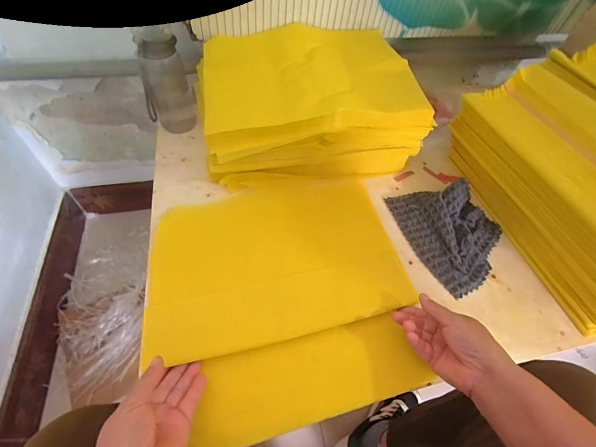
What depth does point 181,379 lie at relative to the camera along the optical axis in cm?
34.6

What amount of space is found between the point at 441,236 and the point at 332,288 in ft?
0.682

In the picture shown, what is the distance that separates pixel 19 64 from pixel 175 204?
44.7cm

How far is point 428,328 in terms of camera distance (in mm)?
385

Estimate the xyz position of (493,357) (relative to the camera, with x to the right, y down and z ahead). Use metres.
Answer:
(0.197, 0.136, 0.305)

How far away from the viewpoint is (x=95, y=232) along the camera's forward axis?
37.49 inches

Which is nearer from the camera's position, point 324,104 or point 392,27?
point 324,104

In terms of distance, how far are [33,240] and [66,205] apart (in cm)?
18.6

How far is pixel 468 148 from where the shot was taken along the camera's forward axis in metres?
0.540

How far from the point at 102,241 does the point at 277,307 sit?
78.4 centimetres

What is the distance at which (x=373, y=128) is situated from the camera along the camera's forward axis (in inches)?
18.81

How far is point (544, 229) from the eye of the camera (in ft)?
1.413

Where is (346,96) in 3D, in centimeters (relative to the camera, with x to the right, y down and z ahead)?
(7.6, -19.9, 47.1)

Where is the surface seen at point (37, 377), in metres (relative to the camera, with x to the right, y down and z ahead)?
(-0.582, 0.344, 0.673)

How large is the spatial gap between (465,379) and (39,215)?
96.7 cm

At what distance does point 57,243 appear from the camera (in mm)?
818

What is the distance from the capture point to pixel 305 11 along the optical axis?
1.912ft

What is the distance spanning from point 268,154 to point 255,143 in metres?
0.054

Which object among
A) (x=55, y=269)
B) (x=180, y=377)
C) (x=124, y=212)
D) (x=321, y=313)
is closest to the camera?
(x=180, y=377)

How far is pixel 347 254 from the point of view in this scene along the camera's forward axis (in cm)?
46.1

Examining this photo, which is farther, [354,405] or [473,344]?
[354,405]

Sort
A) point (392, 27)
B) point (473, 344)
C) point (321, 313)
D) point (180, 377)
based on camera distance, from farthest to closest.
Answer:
point (392, 27)
point (321, 313)
point (180, 377)
point (473, 344)

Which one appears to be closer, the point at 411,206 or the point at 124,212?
the point at 411,206
